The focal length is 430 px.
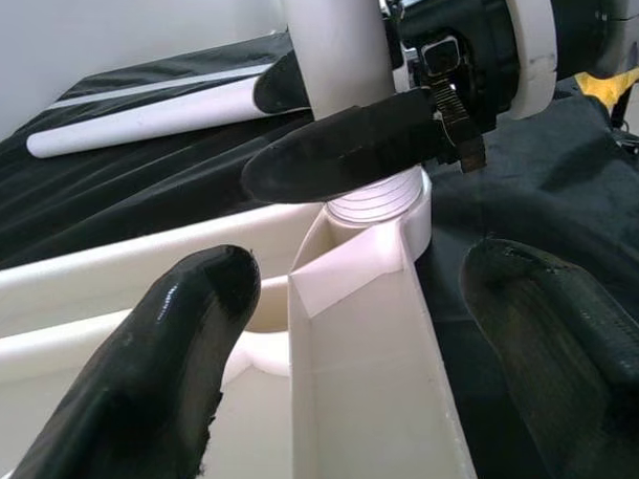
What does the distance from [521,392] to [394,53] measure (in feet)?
0.41

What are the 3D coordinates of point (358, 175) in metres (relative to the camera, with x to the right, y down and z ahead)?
(0.013, -0.021, 0.137)

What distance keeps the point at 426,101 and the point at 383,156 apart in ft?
0.07

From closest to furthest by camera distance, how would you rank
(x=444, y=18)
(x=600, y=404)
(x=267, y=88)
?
(x=600, y=404)
(x=444, y=18)
(x=267, y=88)

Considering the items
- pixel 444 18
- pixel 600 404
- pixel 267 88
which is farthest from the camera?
pixel 267 88

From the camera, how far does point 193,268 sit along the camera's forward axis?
0.08 m

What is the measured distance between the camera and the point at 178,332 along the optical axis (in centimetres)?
6.5

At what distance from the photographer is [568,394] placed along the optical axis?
6.5 cm

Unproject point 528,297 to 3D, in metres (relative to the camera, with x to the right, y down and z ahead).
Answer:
(0.036, 0.010, 0.074)

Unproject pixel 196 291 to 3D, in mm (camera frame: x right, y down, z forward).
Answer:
(-21, 9, 72)

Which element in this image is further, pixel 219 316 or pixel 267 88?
pixel 267 88

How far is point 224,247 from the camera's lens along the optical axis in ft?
0.30

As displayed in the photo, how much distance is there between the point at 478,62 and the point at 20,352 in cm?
27.5

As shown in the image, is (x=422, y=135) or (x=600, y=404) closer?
(x=600, y=404)

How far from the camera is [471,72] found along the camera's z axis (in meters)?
0.13

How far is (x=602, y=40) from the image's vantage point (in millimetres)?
129

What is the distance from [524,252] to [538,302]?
12 mm

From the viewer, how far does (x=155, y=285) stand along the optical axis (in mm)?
75

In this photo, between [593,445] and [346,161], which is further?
[346,161]

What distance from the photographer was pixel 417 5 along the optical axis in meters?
0.13

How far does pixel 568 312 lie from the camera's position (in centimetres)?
6.5

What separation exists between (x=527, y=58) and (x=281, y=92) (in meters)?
0.11
